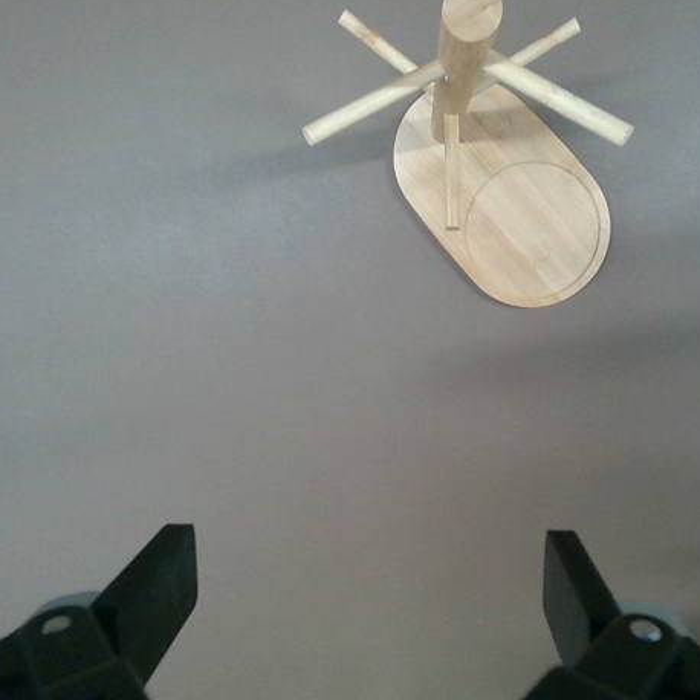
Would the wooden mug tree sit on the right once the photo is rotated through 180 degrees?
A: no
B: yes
A
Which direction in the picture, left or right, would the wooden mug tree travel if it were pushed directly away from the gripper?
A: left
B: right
B
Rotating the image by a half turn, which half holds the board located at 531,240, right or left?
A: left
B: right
A
